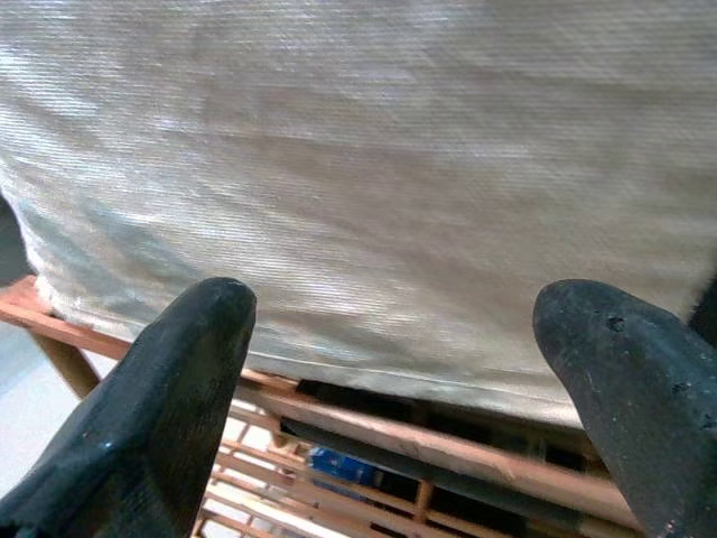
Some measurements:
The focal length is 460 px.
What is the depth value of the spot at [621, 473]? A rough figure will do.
8 cm.

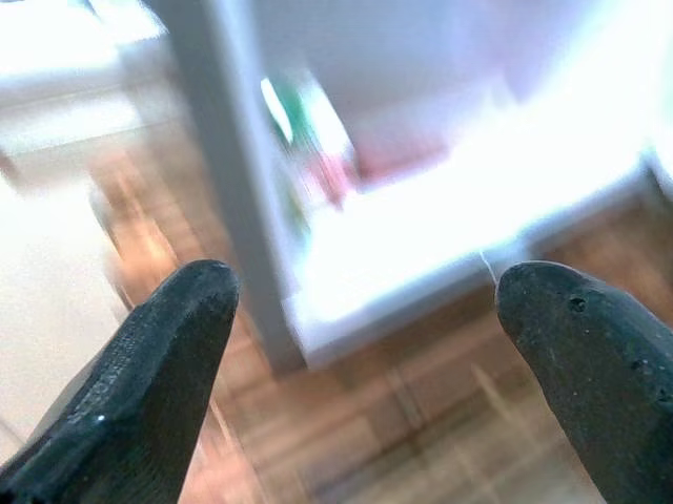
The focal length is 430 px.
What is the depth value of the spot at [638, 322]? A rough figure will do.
7 cm.

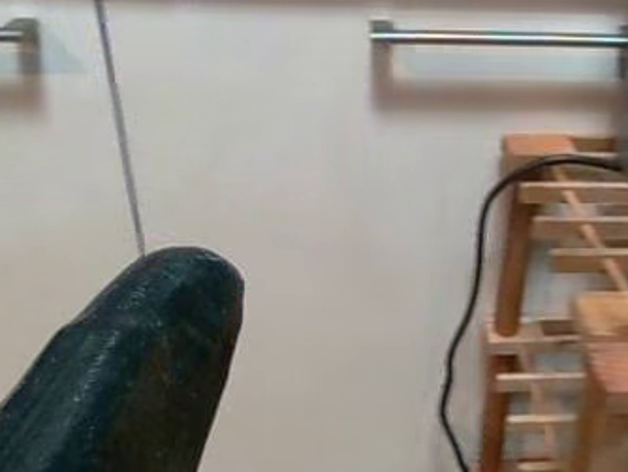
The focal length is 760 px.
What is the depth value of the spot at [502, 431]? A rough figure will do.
69 cm.

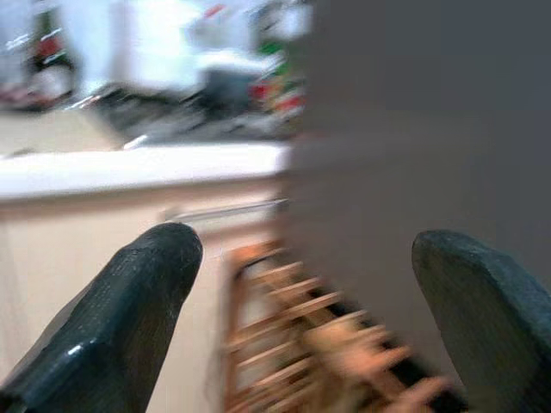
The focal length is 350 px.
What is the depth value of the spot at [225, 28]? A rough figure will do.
87 cm.

